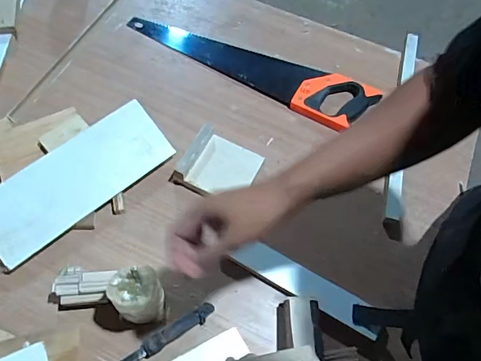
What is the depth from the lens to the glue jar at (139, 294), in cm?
55.4
